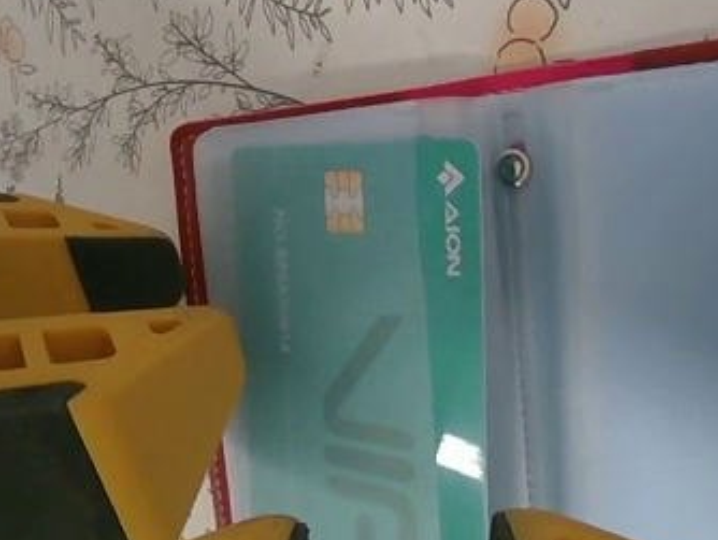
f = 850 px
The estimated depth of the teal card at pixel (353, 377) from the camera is 15.8 cm.
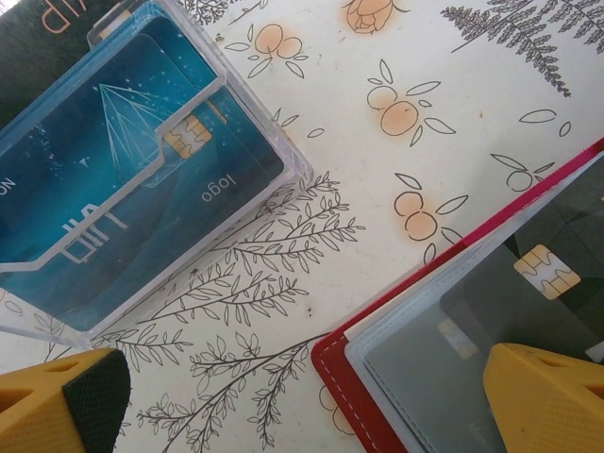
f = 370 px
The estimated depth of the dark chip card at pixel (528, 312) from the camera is 8.8 cm.
